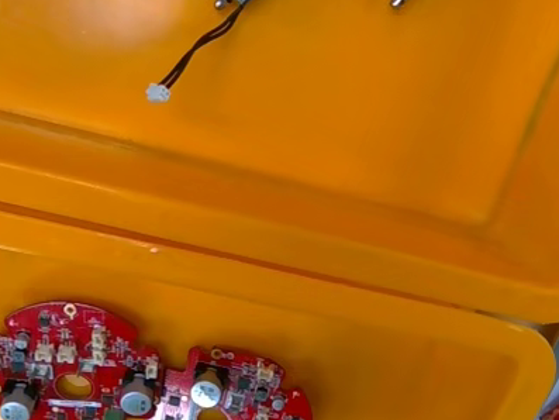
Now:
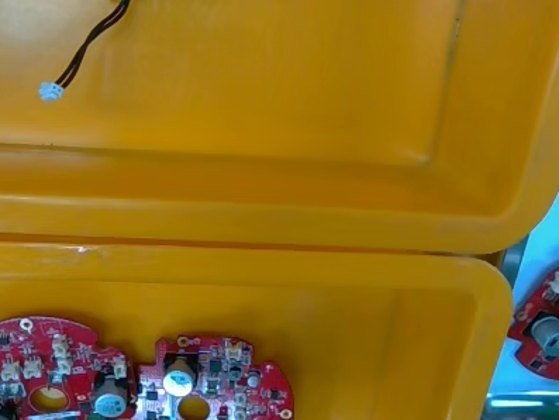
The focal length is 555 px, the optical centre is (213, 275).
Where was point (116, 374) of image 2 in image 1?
[147, 373]
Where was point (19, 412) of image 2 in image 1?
[41, 393]
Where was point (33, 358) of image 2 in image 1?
[68, 343]
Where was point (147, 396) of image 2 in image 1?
[169, 401]
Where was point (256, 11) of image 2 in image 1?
[355, 50]
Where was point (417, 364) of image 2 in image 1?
[442, 417]
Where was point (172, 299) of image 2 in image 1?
[214, 310]
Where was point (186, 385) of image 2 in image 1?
[214, 397]
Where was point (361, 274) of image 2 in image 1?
[415, 322]
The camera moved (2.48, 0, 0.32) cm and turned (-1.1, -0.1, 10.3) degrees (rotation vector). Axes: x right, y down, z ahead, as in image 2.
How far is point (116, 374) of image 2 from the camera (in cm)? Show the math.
Same point in image 1: (147, 373)
Lens distortion: small
Corrected for the turn = (147, 373) rotated by (1.1, 0.1, -10.3) degrees = (166, 372)
Disparity in x = 166 - 116 = 50 px
Pixels from centre = 166 - 213 = -47 px
Depth = (focal length × move right - pixels from centre × move ahead) / disparity = (555 × 2.48 - (-47) × 0.32) / 50 = (1376.4 - (-15.04)) / 50 = 1391.44 / 50 = 27.8 cm
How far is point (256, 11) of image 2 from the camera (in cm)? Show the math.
Same point in image 1: (355, 50)
Lens distortion: small
Corrected for the turn = (355, 50) rotated by (1.1, 0.1, -10.3) degrees = (313, 15)
Disparity in x = 313 - 256 = 57 px
Pixels from centre = 313 - 213 = 100 px
Depth = (focal length × move right - pixels from centre × move ahead) / disparity = (555 × 2.48 - 100 × 0.32) / 57 = (1376.4 - 32) / 57 = 1344.4 / 57 = 23.6 cm
